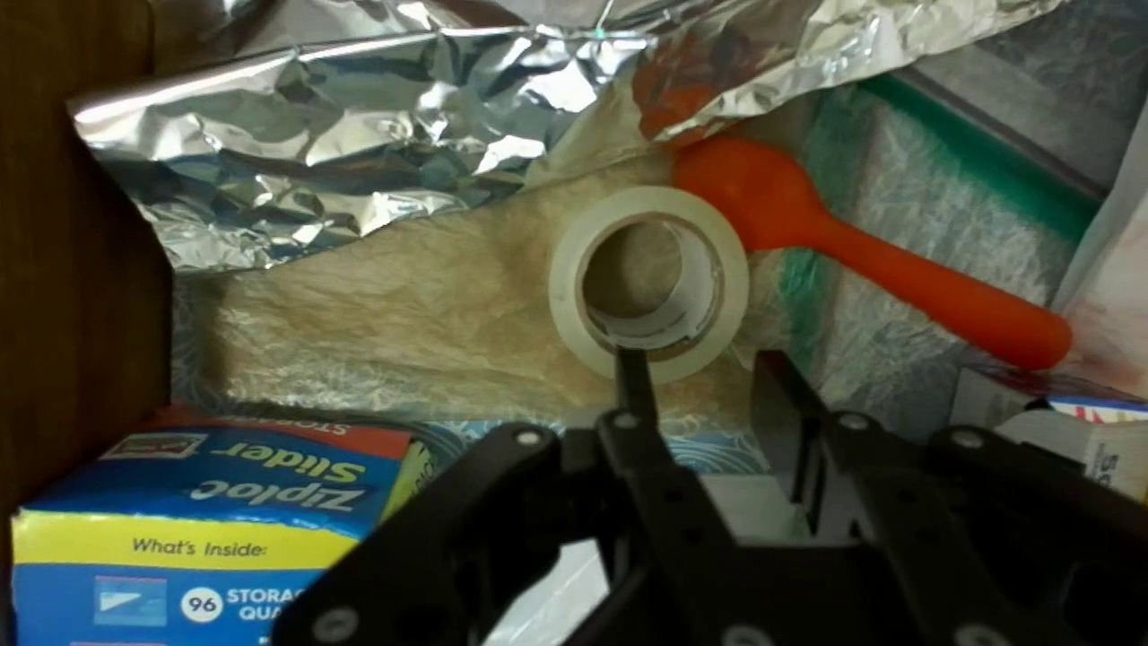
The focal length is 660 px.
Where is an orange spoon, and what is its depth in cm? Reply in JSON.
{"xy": [897, 268], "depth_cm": 23.7}
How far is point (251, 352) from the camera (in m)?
0.239
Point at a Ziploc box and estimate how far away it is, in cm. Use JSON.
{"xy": [207, 530], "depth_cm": 17.8}
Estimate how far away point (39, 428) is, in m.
0.179
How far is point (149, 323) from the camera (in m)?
0.225
